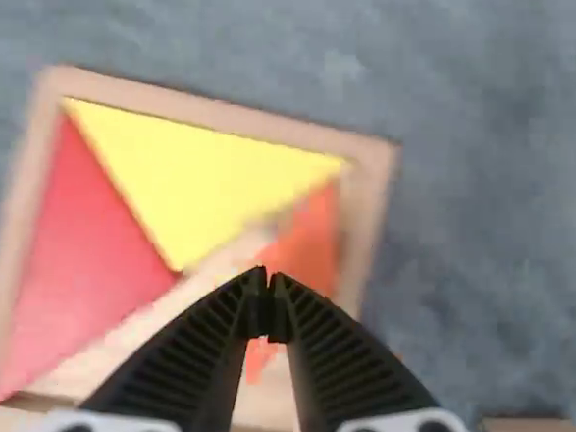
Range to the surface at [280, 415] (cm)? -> I'd say 16.1 centimetres.
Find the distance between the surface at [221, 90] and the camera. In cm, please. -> Depth: 16.1 centimetres.
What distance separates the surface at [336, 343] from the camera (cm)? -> It's roughly 9.8 centimetres from the lens.
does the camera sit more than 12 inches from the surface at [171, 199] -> No
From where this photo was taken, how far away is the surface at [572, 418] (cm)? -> Around 17.1 centimetres.
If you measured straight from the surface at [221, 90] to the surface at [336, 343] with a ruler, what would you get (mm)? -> ~102 millimetres
